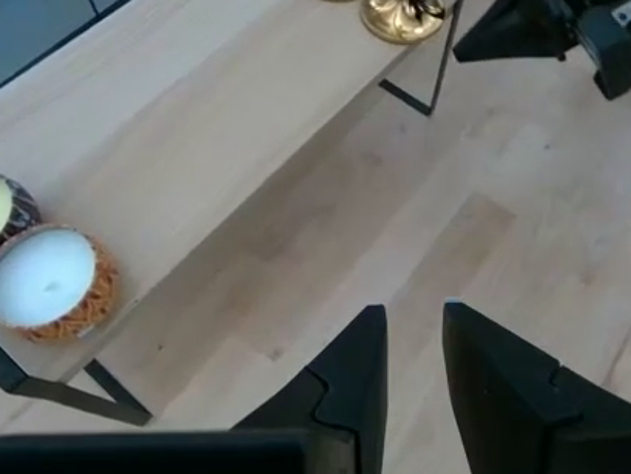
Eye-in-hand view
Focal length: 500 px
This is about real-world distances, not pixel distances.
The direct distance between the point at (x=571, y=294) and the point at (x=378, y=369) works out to 0.429 meters.
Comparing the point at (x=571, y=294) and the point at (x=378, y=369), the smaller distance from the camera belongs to the point at (x=378, y=369).
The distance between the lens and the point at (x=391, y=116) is 0.534 meters.
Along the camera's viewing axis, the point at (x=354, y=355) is 0.079 meters out.
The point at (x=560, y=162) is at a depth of 0.499 meters.
